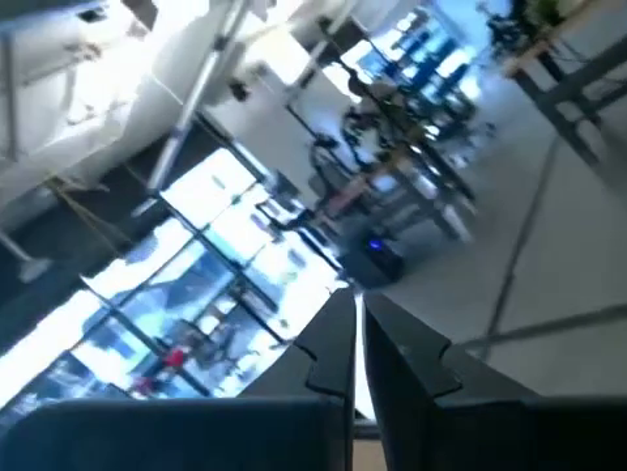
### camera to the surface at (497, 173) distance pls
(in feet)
12.9 feet

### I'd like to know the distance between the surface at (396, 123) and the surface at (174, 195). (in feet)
6.7 feet

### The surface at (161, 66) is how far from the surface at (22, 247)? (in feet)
5.5 feet

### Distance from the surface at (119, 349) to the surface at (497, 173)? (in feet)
11.7 feet

